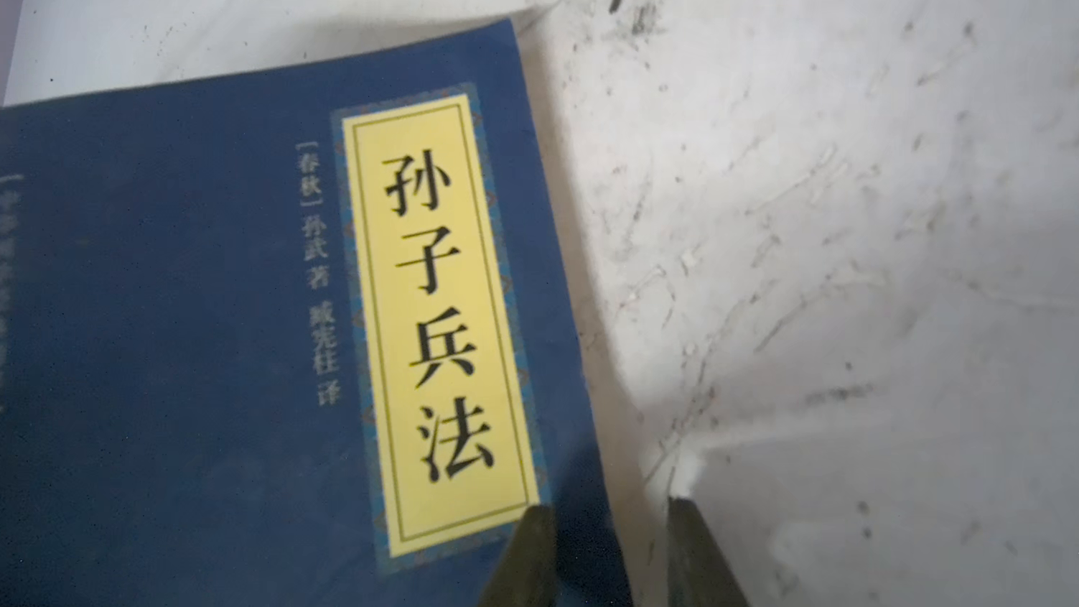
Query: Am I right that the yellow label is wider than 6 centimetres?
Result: nope
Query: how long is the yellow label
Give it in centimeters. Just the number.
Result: 9.3
